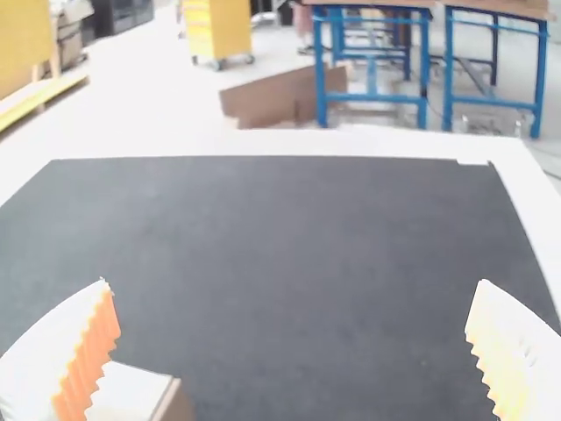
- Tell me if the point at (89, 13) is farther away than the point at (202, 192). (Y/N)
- Y
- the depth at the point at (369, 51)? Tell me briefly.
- It's 449.9 centimeters away.
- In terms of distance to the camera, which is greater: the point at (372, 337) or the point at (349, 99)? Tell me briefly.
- Probably the point at (349, 99).
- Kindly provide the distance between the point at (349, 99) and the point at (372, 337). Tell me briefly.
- Close to 284.9 centimeters.
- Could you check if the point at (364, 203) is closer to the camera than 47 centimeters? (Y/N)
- N
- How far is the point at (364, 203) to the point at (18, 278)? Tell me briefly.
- About 57.3 centimeters apart.
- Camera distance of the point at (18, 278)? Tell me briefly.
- It's 63.5 centimeters away.
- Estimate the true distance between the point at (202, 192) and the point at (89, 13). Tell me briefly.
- Approximately 605.4 centimeters.
